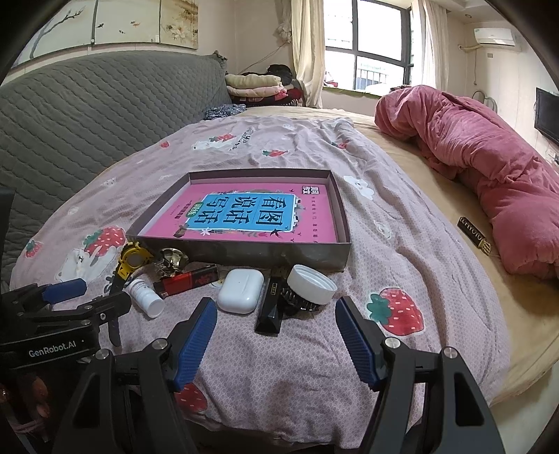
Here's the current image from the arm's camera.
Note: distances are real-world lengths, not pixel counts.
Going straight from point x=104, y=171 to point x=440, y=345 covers 0.998m.
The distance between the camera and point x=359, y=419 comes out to 0.130m.
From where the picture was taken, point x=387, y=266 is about 0.235m away.
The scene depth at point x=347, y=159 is 0.540m.
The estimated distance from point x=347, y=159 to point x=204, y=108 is 1.231m.
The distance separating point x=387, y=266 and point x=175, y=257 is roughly 0.256m.
